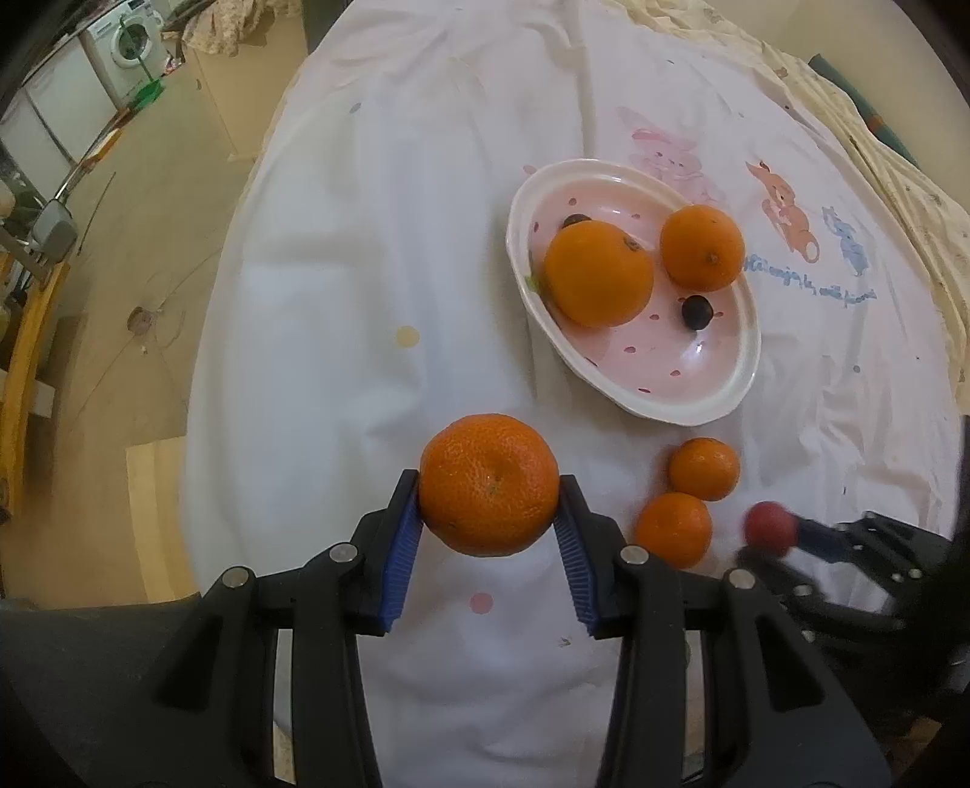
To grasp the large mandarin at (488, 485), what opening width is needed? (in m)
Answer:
0.041 m, roughly.
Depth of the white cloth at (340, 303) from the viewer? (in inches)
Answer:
Approximately 6.7 in.
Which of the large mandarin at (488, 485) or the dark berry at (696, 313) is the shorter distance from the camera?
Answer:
It looks like the large mandarin is nearer.
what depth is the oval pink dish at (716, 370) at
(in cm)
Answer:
Depth: 22.0 cm.
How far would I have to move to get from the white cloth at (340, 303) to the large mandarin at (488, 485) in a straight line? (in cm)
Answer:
About 12.2 cm, straight-line.
